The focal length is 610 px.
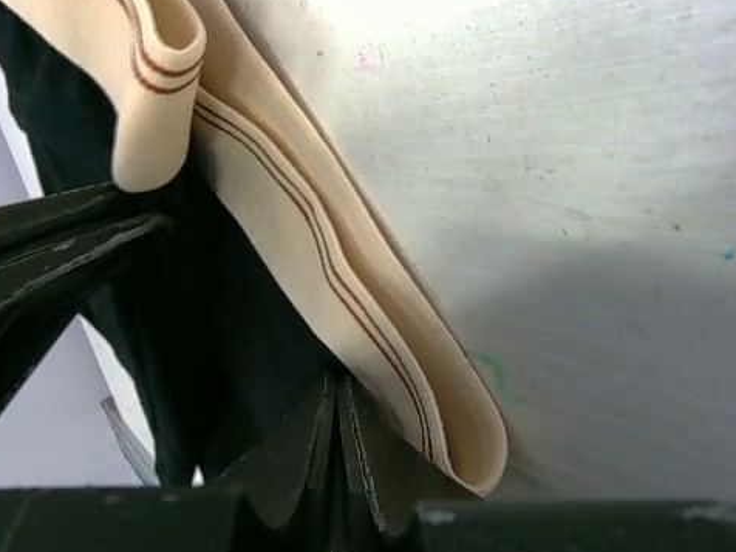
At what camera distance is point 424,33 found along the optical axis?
3.50 inches

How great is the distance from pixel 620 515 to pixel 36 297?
0.128 meters

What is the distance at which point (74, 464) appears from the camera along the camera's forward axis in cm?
63.5

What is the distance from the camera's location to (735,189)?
64mm

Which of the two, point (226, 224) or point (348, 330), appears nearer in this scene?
point (348, 330)

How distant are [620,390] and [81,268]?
108 mm

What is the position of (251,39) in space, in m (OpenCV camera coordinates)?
(-0.024, -0.049, 0.127)

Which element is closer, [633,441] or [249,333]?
[633,441]

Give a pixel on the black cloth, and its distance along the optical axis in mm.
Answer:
[207,310], 172 mm

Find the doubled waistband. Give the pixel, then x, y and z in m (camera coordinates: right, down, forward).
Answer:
(300,217), at (-0.014, -0.012, 0.125)

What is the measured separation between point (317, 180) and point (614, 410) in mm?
68

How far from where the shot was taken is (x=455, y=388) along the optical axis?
0.112 metres

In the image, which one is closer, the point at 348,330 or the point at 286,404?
the point at 348,330

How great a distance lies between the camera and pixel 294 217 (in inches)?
4.97

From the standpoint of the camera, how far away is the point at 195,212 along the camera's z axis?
0.489 ft

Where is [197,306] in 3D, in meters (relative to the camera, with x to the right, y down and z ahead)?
(-0.048, 0.009, 0.170)

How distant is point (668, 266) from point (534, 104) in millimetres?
26

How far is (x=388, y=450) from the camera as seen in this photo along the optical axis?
103 millimetres

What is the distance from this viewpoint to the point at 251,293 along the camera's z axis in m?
0.156
